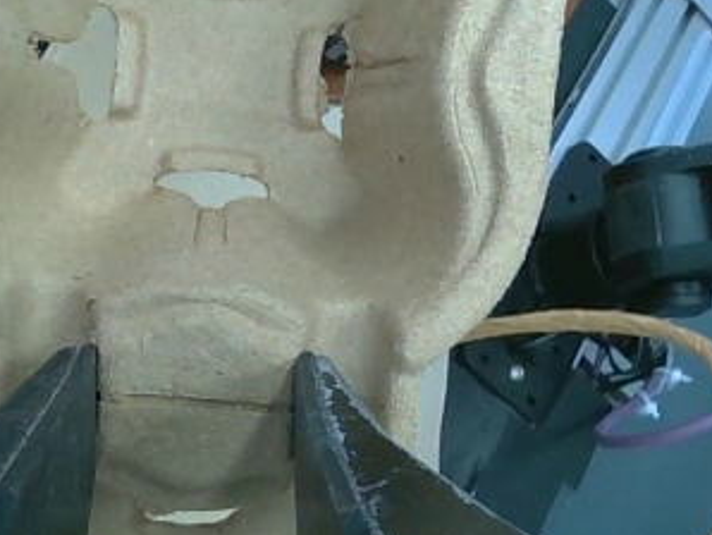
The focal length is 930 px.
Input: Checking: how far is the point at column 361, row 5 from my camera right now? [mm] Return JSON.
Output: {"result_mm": 166}
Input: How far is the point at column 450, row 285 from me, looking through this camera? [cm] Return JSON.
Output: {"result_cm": 14.8}
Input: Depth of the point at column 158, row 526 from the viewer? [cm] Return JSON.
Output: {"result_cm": 16.7}
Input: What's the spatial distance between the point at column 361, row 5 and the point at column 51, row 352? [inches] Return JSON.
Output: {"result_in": 3.2}
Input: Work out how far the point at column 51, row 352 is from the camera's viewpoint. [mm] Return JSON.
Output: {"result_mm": 145}
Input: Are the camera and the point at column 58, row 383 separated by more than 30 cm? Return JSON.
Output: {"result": false}
